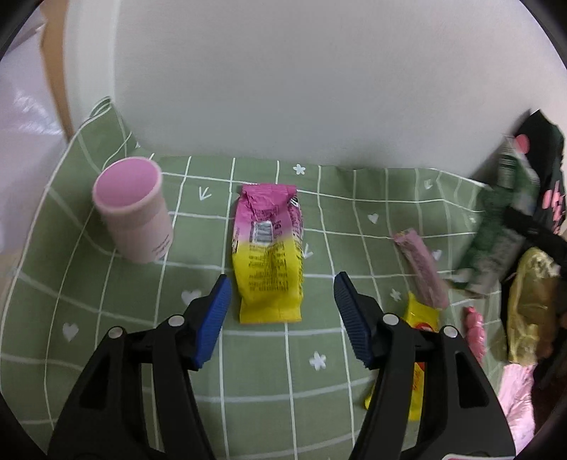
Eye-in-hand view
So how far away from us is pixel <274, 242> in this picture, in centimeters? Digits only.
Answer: 16.7
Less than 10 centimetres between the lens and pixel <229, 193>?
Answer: no
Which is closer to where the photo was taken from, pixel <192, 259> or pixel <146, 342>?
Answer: pixel <146, 342>
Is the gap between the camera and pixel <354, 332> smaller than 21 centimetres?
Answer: yes
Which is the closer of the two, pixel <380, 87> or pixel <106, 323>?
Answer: pixel <106, 323>
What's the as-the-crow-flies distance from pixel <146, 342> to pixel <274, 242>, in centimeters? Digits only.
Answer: 11.8
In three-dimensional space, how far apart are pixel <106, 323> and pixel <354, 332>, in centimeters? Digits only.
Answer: 15.4
